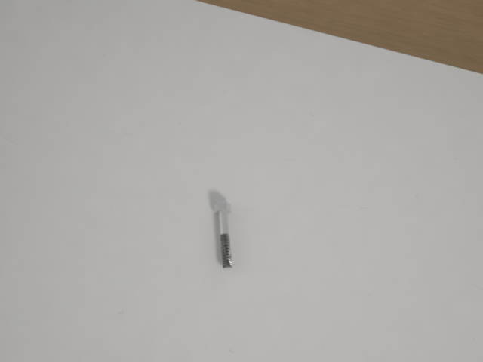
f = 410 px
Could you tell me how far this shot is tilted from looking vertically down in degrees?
26
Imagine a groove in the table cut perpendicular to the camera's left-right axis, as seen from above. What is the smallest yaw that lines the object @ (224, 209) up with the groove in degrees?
6
